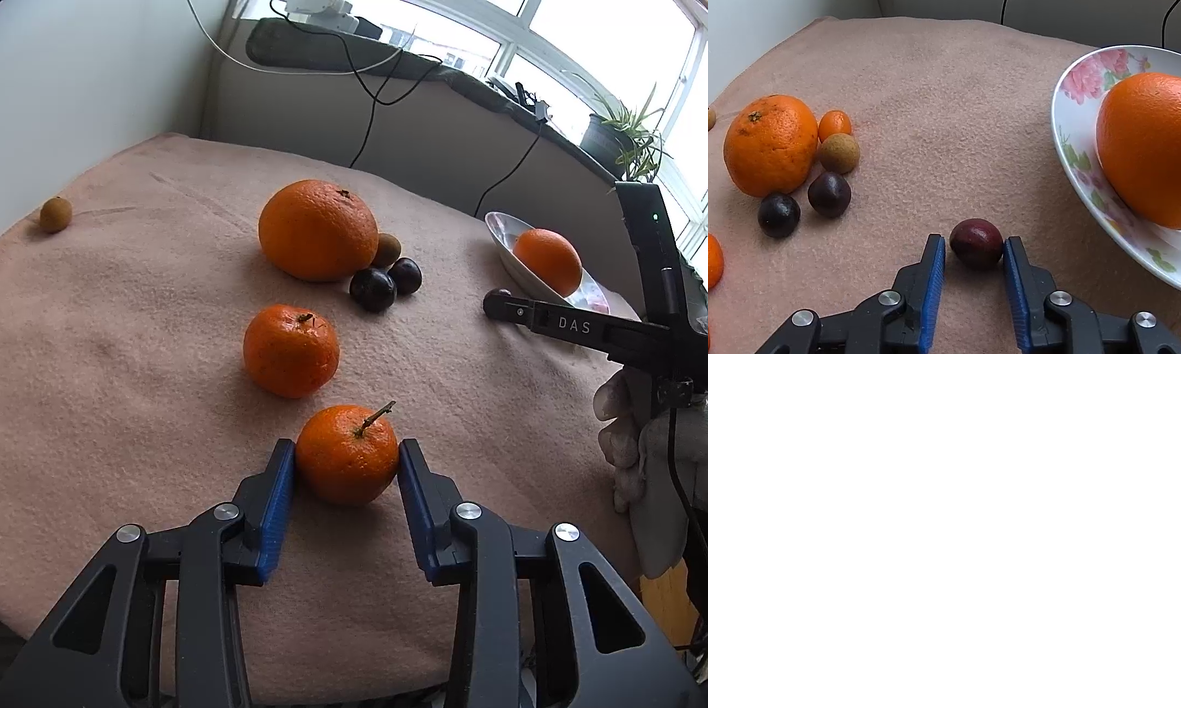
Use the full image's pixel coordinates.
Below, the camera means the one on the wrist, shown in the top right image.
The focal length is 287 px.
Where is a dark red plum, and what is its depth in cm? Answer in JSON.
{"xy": [976, 244], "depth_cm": 11.3}
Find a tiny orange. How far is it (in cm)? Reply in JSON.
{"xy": [834, 125], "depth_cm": 17.3}
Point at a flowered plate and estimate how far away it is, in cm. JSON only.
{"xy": [1080, 84], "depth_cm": 15.5}
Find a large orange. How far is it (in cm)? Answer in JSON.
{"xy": [1169, 149], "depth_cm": 8.6}
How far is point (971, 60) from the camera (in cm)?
22.6
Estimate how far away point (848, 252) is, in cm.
13.3
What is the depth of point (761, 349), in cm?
4.9
